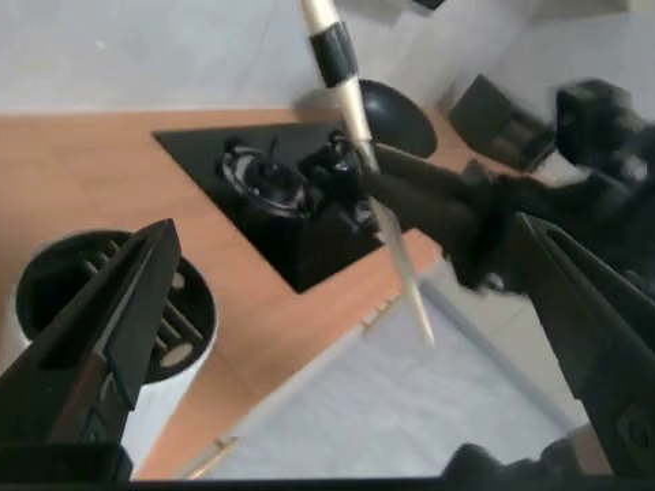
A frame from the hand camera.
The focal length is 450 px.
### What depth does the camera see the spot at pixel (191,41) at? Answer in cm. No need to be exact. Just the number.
73

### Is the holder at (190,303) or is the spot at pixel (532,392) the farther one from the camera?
spot at pixel (532,392)

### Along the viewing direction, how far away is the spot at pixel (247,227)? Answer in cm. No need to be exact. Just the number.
71

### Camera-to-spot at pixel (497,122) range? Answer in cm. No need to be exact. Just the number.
164

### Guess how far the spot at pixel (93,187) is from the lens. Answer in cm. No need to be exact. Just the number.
60

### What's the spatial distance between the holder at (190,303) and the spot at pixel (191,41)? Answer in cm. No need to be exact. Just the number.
56

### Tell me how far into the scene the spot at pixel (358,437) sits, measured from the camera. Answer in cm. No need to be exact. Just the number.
162

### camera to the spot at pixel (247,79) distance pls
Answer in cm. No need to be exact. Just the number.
89

